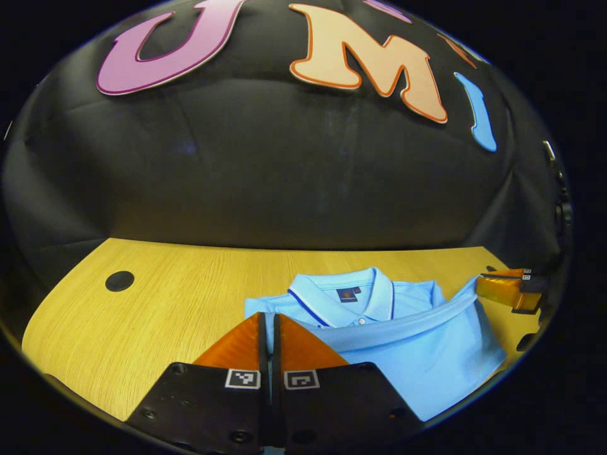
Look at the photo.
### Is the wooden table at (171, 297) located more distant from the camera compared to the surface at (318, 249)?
Nope.

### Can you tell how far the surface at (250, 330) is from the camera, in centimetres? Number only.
10.9

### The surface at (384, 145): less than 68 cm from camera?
Yep.

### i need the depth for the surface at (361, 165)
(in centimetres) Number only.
30.8

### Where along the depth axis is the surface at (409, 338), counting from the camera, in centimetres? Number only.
18.0

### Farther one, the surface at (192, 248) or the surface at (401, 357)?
surface at (192, 248)

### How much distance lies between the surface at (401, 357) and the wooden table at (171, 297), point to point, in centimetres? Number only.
29.6

